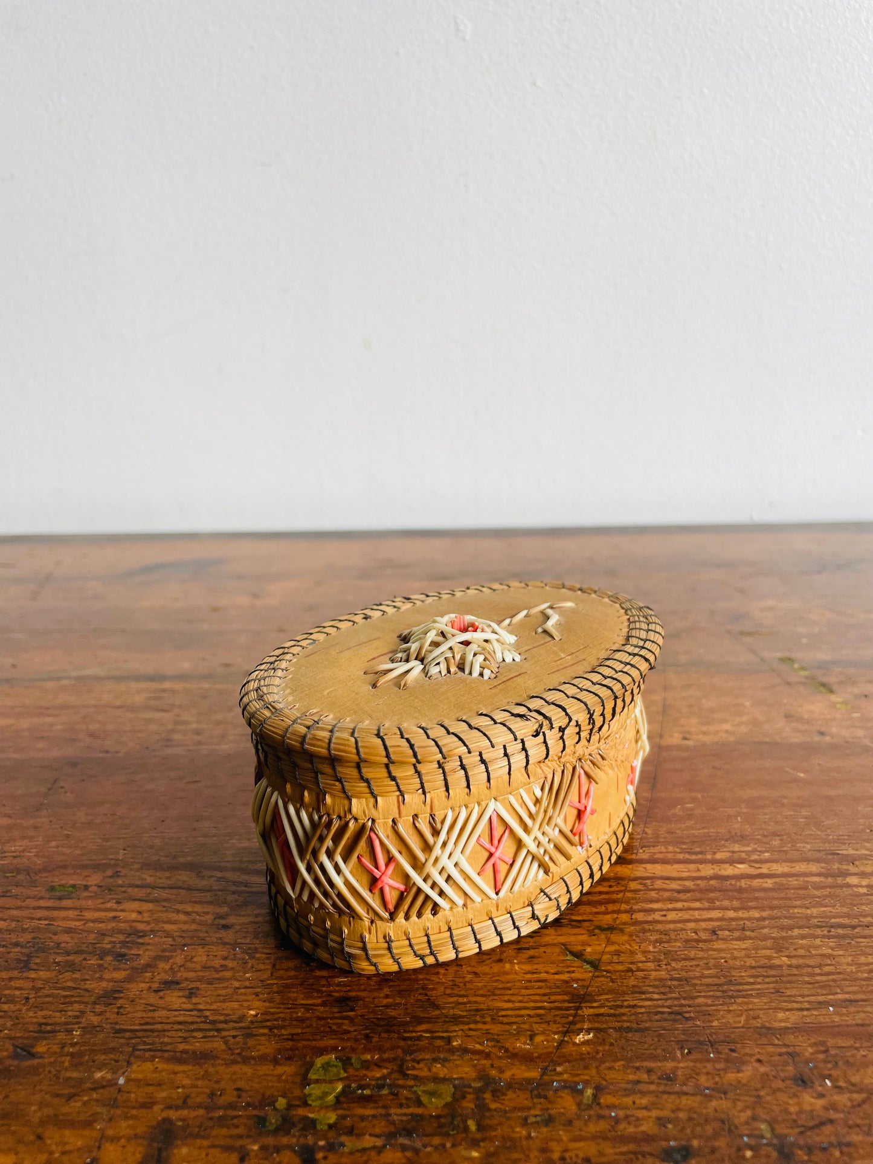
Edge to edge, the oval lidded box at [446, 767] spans twelve centimetres.
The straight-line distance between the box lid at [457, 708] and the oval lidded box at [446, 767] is two centimetres.
